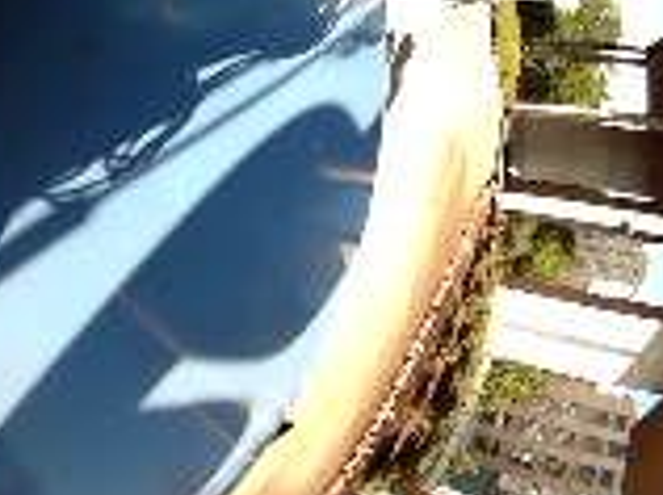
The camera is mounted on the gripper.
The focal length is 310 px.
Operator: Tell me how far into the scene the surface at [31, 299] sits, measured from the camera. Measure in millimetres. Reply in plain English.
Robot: About 81 mm.
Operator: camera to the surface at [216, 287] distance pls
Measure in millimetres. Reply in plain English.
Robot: Looks like 163 mm.
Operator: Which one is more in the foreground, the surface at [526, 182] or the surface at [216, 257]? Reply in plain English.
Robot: The surface at [216, 257] is closer.
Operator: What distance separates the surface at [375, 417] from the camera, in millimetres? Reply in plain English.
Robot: 3926 mm from the camera.
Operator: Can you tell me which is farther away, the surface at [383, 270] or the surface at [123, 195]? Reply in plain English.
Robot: It would be the surface at [383, 270].
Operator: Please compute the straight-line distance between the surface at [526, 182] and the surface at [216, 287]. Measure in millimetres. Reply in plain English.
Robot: Estimated: 9477 mm.
